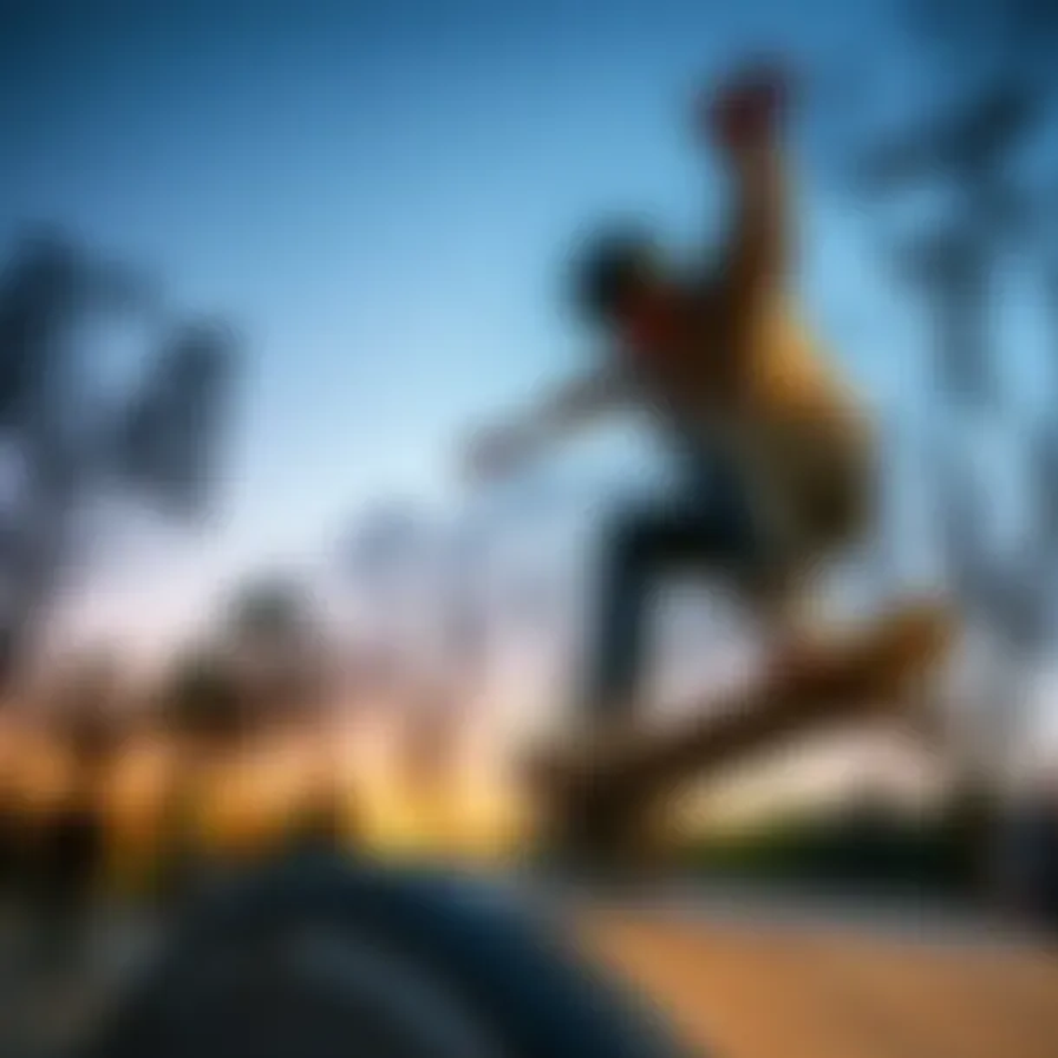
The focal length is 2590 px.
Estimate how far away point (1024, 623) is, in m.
4.833
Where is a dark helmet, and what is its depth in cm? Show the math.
Position in the image: (613, 271)
Edge pixels: (578, 309), (647, 235)
Size in the image = sqrt((647 - 578)^2 + (309 - 235)^2) = 101 px
Physical size ≈ 18.6 cm
Distance = focal length * physical size / size in the image = 2590 * 18.6 / 101 = 477.0 cm
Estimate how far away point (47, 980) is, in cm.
439.9
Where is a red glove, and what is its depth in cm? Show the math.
Position in the image: (748, 106)
Edge pixels: (713, 141), (784, 71)
Size in the image = sqrt((784 - 713)^2 + (141 - 71)^2) = 100 px
Physical size ≈ 18.4 cm
Distance = focal length * physical size / size in the image = 2590 * 18.4 / 100 = 476.6 cm
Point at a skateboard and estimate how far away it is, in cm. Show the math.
Position in the image: (727, 729)
Edge pixels: (547, 819), (953, 632)
Size in the image = sqrt((953 - 547)^2 + (819 - 632)^2) = 447 px
Physical size ≈ 77.5 cm
Distance = focal length * physical size / size in the image = 2590 * 77.5 / 447 = 449.0 cm
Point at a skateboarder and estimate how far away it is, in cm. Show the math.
Position in the image: (715, 408)
Edge pixels: (626, 715), (736, 75)
Size in the image = sqrt((736 - 626)^2 + (715 - 75)^2) = 649 px
Physical size ≈ 116.6 cm
Distance = focal length * physical size / size in the image = 2590 * 116.6 / 649 = 465.3 cm
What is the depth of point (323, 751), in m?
4.449
